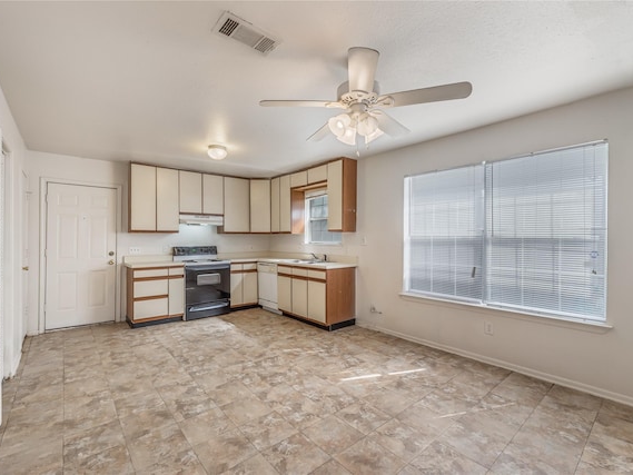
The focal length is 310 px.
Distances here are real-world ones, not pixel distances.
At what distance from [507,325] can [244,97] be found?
327cm

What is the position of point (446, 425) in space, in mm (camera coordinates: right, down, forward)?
(896, 1304, 2150)

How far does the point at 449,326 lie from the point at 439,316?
15cm

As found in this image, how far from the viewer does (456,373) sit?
9.80ft

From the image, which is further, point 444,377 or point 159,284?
point 159,284

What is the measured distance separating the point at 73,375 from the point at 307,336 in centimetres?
249

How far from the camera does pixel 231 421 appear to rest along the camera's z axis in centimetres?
215

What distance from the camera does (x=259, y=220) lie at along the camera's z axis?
19.2 ft

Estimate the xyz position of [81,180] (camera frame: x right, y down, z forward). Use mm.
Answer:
(-3459, -833, 4359)

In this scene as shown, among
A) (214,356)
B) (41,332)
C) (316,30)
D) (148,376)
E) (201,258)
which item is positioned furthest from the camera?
(201,258)

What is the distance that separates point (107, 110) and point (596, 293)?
4.58m

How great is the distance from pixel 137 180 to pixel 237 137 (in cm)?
213

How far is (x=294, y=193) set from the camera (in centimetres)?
539

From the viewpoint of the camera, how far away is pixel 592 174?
2.67m

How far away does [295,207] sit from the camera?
5419mm

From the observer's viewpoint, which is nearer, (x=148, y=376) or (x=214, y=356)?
(x=148, y=376)

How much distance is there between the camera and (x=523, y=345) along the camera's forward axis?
3001mm

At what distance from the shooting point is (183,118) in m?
2.92

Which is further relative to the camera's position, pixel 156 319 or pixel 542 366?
pixel 156 319

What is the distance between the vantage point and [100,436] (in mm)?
1948

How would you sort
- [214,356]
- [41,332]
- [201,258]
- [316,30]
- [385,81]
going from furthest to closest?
[201,258], [41,332], [214,356], [385,81], [316,30]

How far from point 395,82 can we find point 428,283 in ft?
7.93

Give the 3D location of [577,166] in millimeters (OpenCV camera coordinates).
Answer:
(2266, -619, 2740)
